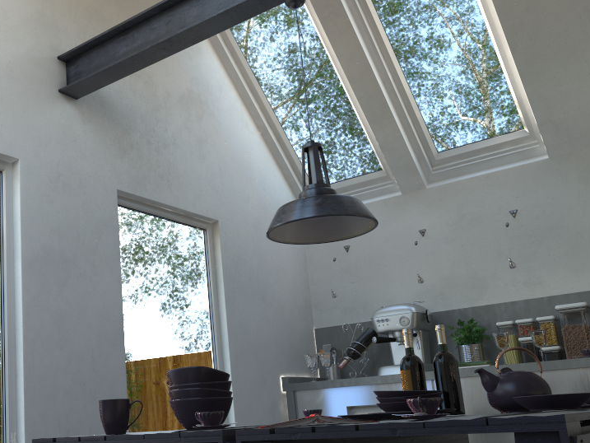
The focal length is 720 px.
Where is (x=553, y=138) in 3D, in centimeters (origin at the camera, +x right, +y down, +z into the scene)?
(160, -51, 495)

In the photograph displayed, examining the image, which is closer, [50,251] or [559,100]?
[50,251]

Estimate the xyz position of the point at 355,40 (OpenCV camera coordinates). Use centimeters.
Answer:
(38, -116, 488)

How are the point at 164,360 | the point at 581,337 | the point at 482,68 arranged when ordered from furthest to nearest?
the point at 482,68
the point at 581,337
the point at 164,360

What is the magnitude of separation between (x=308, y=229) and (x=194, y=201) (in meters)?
1.71

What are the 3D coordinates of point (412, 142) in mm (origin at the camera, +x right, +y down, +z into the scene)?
(802, -547, 5307)

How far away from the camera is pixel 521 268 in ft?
16.4

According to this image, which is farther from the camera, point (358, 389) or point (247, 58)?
point (247, 58)

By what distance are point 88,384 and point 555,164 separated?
10.8 ft

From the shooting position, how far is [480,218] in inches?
204

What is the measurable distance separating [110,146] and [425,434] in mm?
2880

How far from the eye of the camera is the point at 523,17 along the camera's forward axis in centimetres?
456

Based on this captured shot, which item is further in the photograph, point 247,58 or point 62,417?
point 247,58

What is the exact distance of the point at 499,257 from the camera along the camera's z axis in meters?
5.06

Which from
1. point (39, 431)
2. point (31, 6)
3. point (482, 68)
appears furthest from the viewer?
point (482, 68)

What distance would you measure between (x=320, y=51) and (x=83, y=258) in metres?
2.43

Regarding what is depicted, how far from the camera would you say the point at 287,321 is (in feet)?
17.4

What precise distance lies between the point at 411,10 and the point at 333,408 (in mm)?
2613

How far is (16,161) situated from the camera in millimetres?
3391

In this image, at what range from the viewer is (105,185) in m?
3.89

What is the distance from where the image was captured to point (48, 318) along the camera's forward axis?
3.32 m

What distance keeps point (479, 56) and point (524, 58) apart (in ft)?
1.05

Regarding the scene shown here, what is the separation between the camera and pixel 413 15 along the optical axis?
4.88 metres
